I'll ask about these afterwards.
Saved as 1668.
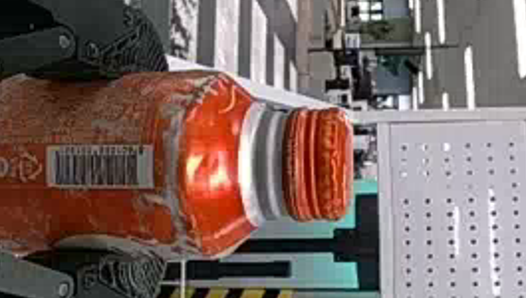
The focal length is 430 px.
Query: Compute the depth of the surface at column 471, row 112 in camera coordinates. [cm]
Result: 48.2 cm
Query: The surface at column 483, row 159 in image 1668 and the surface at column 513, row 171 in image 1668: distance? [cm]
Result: 3.7 cm
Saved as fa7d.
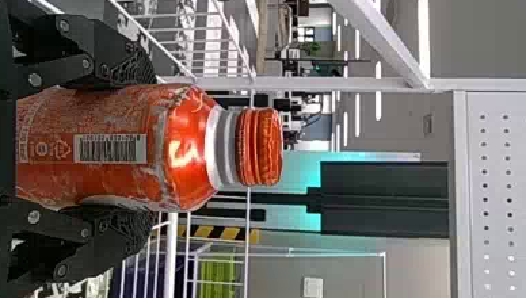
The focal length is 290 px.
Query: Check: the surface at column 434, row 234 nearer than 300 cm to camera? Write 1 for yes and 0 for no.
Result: 1
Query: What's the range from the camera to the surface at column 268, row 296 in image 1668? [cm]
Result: 215.3 cm
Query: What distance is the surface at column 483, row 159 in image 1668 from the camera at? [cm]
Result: 47.3 cm
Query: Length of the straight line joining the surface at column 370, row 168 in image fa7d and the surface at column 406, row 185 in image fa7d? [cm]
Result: 15.6 cm
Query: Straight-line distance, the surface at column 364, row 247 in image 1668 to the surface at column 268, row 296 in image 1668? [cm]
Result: 96.3 cm
